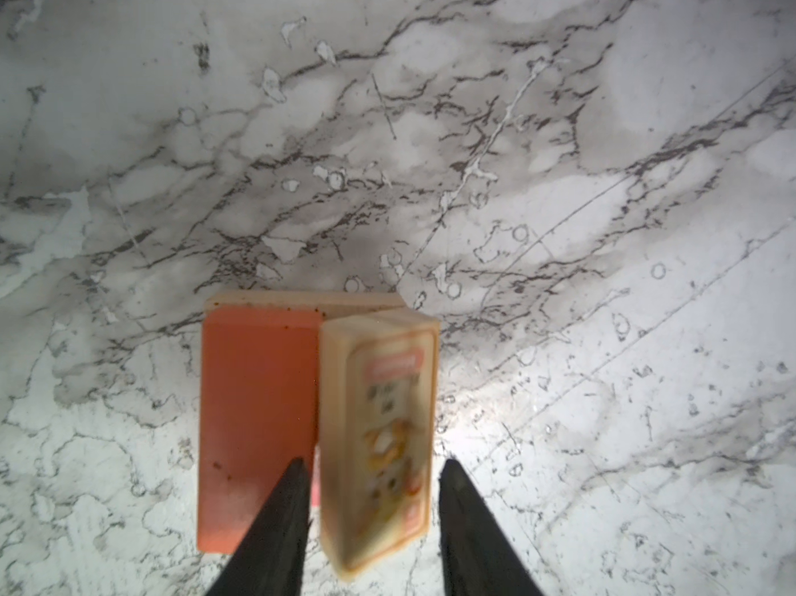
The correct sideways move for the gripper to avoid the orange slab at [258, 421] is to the right.
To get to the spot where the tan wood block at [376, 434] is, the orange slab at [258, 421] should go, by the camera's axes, 30 millimeters right, 1 millimeter down and 5 millimeters back.
